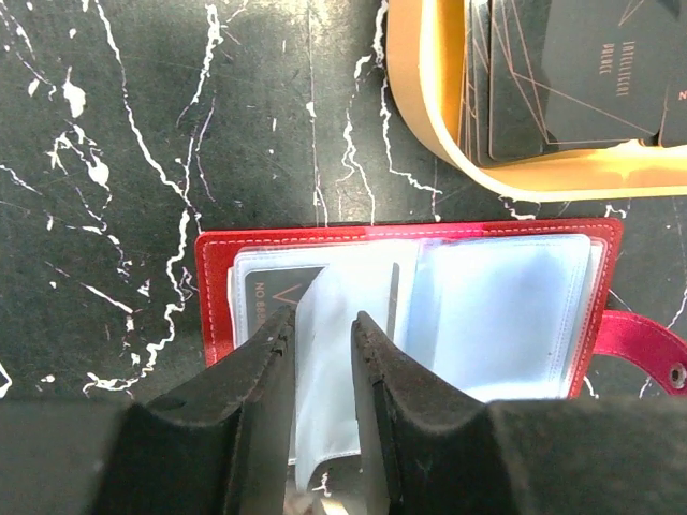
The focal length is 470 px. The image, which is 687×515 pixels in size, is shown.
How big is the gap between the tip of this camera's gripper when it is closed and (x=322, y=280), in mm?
16

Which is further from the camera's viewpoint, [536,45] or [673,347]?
[673,347]

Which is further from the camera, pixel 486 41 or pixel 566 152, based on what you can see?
pixel 566 152

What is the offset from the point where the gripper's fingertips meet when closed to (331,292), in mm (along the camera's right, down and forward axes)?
(2, -7, 13)

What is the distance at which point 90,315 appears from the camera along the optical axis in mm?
159

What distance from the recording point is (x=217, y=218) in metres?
0.154

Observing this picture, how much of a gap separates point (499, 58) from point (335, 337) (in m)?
0.102

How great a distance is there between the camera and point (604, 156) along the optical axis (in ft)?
0.503

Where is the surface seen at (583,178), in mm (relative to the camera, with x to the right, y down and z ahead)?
(68, -22, 133)

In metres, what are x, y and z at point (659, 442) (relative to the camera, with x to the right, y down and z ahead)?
(0.022, 0.013, 0.032)

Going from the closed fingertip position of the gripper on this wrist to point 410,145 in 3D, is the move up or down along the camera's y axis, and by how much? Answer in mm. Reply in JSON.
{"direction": "up", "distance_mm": 57}

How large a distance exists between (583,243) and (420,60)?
10.8 cm

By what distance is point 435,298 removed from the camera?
171 mm

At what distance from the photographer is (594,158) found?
0.151 m

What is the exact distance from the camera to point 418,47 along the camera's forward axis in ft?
0.349

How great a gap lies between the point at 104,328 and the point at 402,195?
0.115 meters

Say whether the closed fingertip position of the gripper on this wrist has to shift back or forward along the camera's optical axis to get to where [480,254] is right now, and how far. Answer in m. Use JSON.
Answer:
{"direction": "forward", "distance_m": 0.020}

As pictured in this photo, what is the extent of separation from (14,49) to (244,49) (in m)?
0.063

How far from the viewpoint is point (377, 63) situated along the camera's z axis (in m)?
0.144

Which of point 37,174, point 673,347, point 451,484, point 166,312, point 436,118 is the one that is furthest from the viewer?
point 673,347

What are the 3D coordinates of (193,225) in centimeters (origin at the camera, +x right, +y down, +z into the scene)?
(-5.0, -1.1, 15.3)

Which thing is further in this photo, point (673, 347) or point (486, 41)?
point (673, 347)

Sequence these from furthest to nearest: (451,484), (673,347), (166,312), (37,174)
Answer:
(673,347) → (166,312) → (37,174) → (451,484)

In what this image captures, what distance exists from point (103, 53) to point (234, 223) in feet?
0.204

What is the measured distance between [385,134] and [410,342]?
78 millimetres

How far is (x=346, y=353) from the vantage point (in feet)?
0.556

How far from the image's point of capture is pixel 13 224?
143 millimetres
